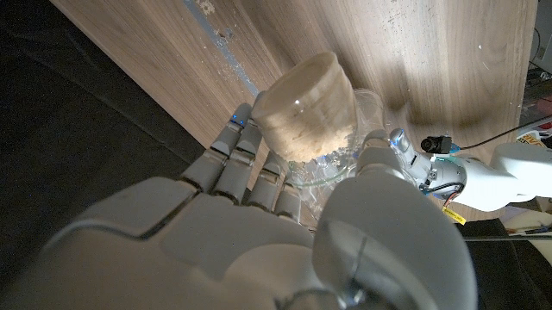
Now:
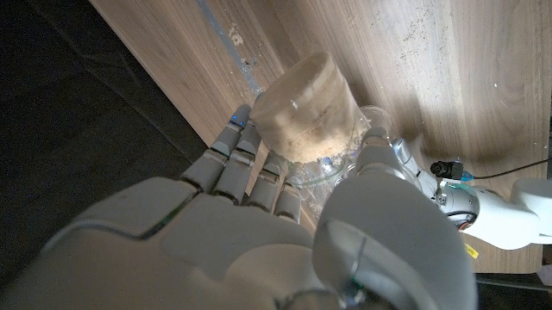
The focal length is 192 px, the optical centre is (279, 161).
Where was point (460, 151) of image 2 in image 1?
[442, 116]
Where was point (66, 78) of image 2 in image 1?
[1, 67]
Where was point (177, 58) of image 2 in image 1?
[138, 33]
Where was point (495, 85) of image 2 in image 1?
[479, 47]
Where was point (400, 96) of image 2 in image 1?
[387, 64]
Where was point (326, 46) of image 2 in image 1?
[309, 12]
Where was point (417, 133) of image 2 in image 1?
[403, 101]
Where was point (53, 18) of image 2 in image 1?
out of view
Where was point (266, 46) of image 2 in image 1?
[241, 13]
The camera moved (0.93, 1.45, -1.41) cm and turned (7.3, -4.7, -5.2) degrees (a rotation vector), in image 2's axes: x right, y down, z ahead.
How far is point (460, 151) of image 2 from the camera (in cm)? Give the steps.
Same point in image 1: (442, 116)
Lens distortion: small
Without the rotation = (442, 116) rotated by (-7.3, 4.7, 5.2) degrees = (471, 155)
Shift in x = 471 - 460 = 11 px
Pixels from centre = 471 - 279 = 192 px
Depth = (focal length * move right - pixels from centre * move ahead) / shift = (192 * 0.93 - 192 * (-1.41)) / 11 = (178.56 - (-270.72)) / 11 = 449.28 / 11 = 40.8 cm
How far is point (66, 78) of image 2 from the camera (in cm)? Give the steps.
Same point in image 1: (1, 67)
Lens distortion: small, but non-square pixels can throw off triangulation
Depth by eye ~ 40.9 cm
